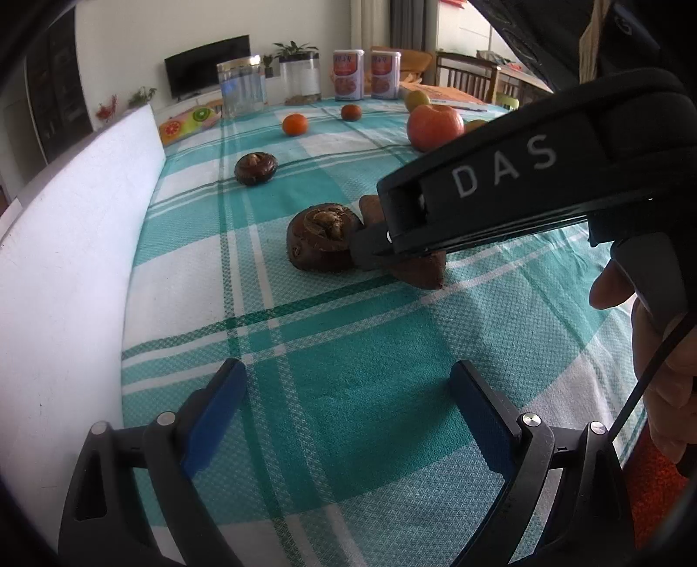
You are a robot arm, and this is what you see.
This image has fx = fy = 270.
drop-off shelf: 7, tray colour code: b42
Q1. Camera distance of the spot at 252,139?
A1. 30 centimeters

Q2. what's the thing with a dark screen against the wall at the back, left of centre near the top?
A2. it looks like a flat-screen tv.

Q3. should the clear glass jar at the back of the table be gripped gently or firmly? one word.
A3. gently

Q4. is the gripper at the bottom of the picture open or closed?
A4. it's open, with a wide gap between its two jaws.

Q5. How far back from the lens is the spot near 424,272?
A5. 12 centimeters

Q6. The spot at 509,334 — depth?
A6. 12 centimeters

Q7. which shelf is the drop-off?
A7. the drop-off is shelf 7.

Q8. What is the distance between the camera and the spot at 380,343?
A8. 12 centimeters

